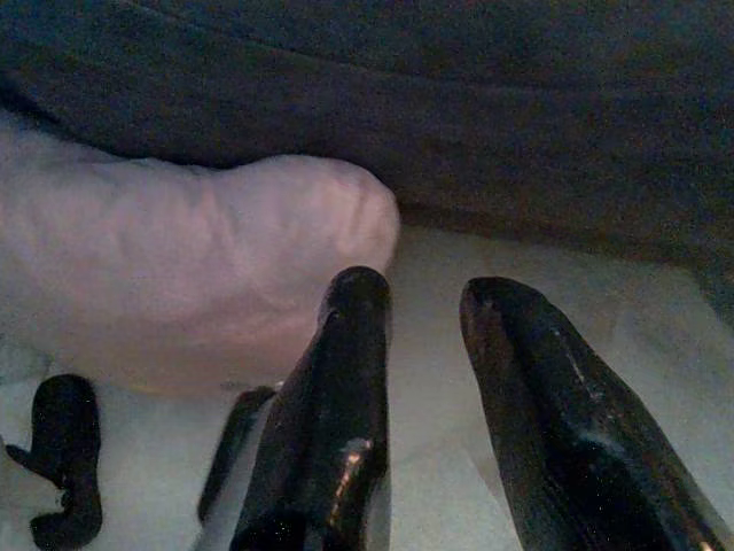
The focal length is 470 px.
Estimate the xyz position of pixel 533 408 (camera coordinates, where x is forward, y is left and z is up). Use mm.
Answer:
(63, -23, -19)

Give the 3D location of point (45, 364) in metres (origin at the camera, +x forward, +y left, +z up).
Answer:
(0.582, 0.407, -0.119)

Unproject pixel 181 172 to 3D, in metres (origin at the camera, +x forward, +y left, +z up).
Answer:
(0.325, 0.130, 0.070)

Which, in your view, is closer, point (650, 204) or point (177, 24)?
point (177, 24)

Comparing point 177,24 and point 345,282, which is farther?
point 177,24

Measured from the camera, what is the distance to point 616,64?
231 mm

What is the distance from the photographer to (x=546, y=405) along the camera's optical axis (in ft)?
0.20

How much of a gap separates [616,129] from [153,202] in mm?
295

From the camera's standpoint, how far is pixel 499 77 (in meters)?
0.24

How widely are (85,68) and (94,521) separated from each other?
1.706ft

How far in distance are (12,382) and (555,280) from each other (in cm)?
73.1

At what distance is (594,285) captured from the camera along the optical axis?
651 millimetres

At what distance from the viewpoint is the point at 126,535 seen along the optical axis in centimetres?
54.9

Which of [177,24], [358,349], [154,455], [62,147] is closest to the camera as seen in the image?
[358,349]

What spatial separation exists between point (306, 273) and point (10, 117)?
0.801 feet

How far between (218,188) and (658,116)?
271mm

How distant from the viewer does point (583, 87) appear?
9.42 inches

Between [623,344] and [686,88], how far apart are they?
48.3cm

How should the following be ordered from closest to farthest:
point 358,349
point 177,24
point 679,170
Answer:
point 358,349, point 177,24, point 679,170

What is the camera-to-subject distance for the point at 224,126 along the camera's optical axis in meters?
0.28

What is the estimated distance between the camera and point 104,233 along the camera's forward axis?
12.36 inches

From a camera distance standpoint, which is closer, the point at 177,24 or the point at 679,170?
the point at 177,24

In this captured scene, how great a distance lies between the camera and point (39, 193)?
316mm
